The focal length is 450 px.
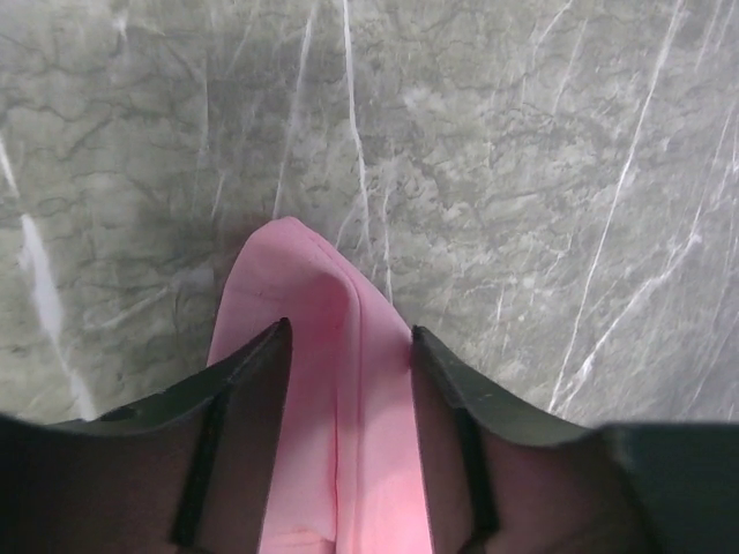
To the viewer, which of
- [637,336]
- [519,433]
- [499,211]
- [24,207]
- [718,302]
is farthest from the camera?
[718,302]

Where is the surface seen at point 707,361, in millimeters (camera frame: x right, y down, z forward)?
(313, 75, 412)

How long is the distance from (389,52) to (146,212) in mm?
95

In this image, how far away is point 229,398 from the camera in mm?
86

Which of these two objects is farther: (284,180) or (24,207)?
(284,180)

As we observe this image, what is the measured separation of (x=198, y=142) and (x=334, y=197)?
0.155 feet

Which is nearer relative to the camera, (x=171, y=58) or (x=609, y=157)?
(x=171, y=58)

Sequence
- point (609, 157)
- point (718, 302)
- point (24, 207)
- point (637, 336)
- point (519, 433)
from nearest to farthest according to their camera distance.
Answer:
point (519, 433), point (24, 207), point (609, 157), point (637, 336), point (718, 302)

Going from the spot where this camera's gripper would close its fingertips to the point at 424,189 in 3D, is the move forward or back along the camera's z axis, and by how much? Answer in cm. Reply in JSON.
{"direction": "forward", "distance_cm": 2.7}

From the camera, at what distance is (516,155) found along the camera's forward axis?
0.20 meters

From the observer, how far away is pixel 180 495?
65 millimetres

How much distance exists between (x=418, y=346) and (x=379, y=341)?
21 mm

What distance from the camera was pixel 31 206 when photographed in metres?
0.11

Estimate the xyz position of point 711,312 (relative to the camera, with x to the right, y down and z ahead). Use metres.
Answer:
(0.297, 0.028, 0.386)

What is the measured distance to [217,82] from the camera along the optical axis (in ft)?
0.41

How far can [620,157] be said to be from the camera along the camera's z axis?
0.25 m

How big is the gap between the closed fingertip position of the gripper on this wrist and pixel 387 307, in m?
0.02

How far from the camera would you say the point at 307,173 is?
147 millimetres

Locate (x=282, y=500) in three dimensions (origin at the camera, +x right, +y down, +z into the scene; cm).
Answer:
(-3.0, 7.6, 15.5)

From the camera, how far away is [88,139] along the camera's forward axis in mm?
112

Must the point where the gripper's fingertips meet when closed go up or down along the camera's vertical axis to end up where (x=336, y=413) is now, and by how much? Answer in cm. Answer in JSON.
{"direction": "down", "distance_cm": 2.8}

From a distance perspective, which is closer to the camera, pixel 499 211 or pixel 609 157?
pixel 499 211

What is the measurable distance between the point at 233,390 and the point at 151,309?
2.21 inches

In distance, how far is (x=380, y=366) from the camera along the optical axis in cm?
15.2

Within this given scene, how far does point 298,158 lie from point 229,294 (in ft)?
0.16

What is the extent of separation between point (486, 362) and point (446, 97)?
12.7cm

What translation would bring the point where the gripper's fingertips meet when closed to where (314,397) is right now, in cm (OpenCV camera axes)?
(-1.2, 2.2, 0.4)
